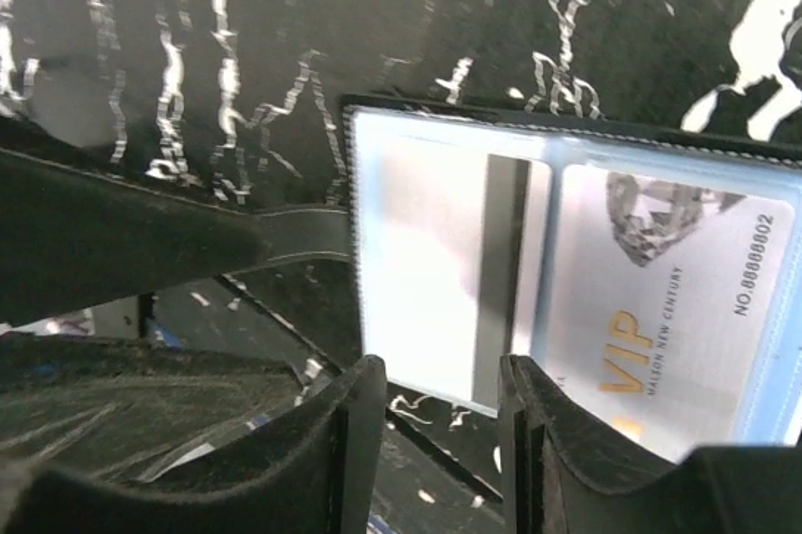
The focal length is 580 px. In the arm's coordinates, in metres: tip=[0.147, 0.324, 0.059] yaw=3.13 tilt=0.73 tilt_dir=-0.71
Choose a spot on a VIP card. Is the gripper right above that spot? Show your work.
VIP card: pixel (662, 309)
Where the gripper would land: (508, 314)
Error right in the picture ≈ 0.046 m
Error up in the picture ≈ 0.016 m
Picture right, in the arm's axes = (cos(yaw), sin(yaw)) = (cos(3.13), sin(3.13)) = (-1.000, 0.012)
Picture up, in the arm's axes = (-sin(yaw), cos(yaw)) = (-0.012, -1.000)
Move = error right · picture right + error up · picture up = 0.046 · (-1.000, 0.012) + 0.016 · (-0.012, -1.000) = (-0.046, -0.015) m
Target = tip + move = (0.147, 0.324) + (-0.046, -0.015) = (0.101, 0.309) m
Length of the move = √((-0.046)² + (-0.015)²) = 0.048 m
Lined up (within 0.02 m)? 0.048 ≥ 0.02, so no
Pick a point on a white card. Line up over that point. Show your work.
White card: pixel (442, 280)
Where the gripper would land: (508, 314)
Error right in the picture ≈ -0.024 m
Error up in the picture ≈ 0.006 m
Picture right, in the arm's axes = (cos(yaw), sin(yaw)) = (cos(3.13), sin(3.13)) = (-1.000, 0.012)
Picture up, in the arm's axes = (-sin(yaw), cos(yaw)) = (-0.012, -1.000)
Move = error right · picture right + error up · picture up = -0.024 · (-1.000, 0.012) + 0.006 · (-0.012, -1.000) = (0.024, -0.006) m
Target = tip + move = (0.147, 0.324) + (0.024, -0.006) = (0.171, 0.318) m
Length of the move = √(0.024² + (-0.006)²) = 0.025 m
Lined up before moving (within 0.02 m)? 0.025 ≥ 0.02, so no
